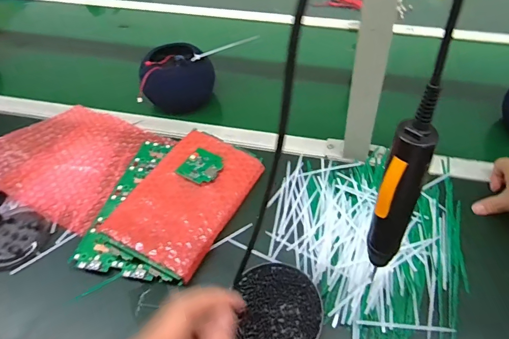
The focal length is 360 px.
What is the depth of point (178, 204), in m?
0.497
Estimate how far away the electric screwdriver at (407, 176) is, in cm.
30.2
